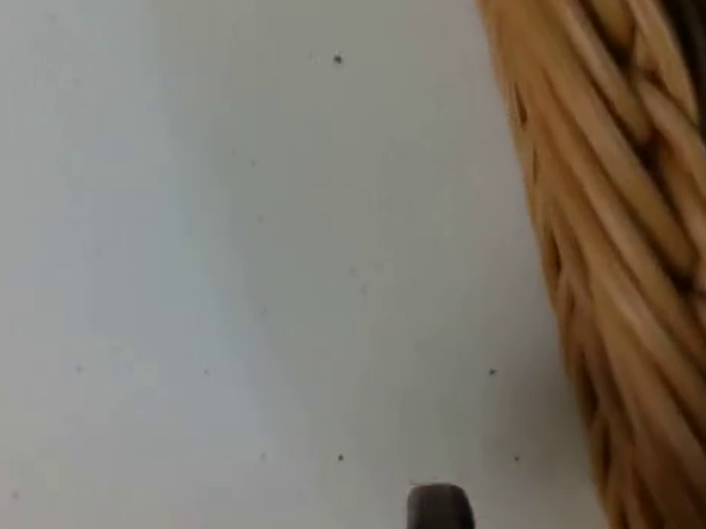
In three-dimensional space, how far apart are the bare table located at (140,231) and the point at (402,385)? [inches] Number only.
2.0
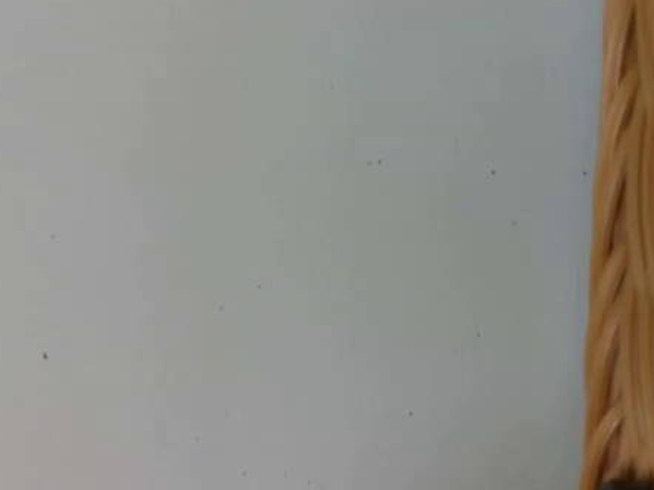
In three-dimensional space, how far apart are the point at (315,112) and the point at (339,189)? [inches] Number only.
0.7
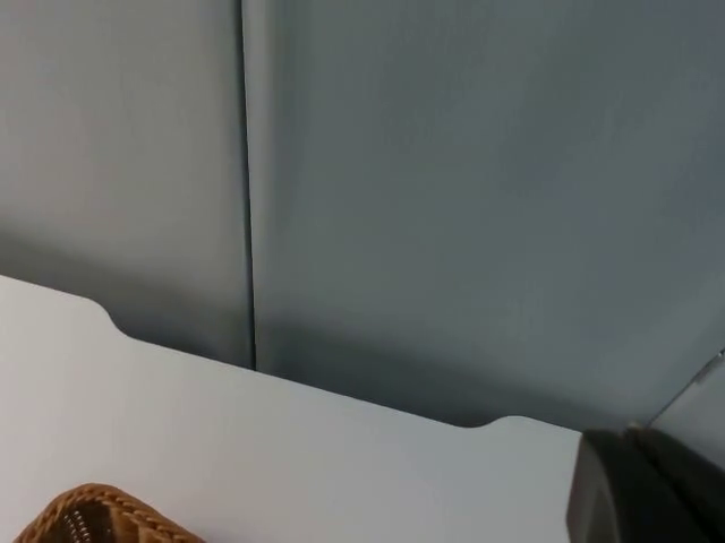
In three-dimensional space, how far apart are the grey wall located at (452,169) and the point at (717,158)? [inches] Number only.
6.6
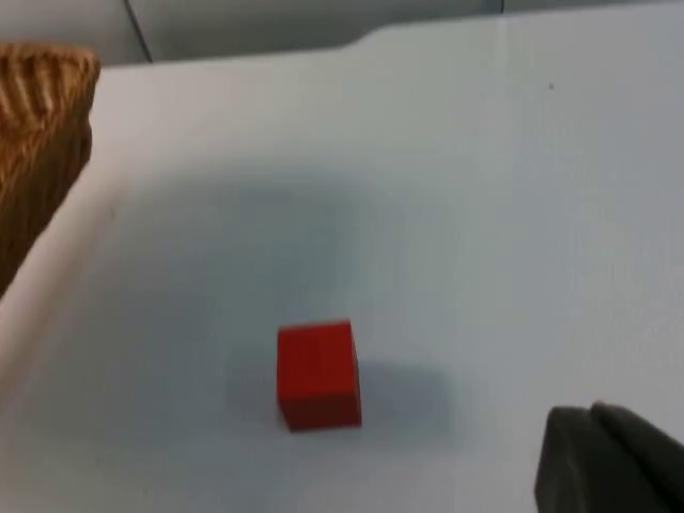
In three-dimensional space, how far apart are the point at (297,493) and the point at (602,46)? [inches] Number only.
20.0
